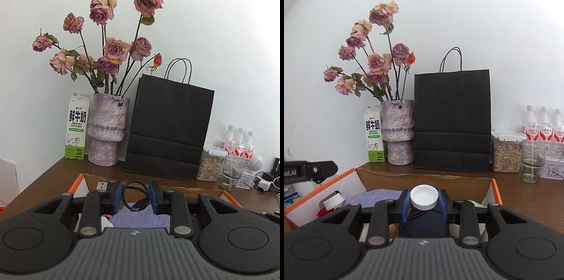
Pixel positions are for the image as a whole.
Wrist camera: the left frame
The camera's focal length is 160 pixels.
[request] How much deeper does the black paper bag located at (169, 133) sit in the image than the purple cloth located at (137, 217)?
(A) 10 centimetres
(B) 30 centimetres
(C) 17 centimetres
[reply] B
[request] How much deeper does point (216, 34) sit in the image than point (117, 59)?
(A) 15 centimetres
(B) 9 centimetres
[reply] A
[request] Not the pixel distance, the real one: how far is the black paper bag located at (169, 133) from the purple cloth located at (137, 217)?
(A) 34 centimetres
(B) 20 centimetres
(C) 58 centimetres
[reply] A
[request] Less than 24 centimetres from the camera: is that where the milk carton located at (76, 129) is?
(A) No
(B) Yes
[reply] A
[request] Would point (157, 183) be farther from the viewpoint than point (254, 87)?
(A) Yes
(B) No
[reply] B
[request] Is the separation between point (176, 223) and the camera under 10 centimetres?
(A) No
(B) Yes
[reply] B
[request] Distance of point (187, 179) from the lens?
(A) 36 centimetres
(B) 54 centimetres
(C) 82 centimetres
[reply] B
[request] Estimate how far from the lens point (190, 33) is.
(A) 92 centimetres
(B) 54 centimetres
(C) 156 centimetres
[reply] B
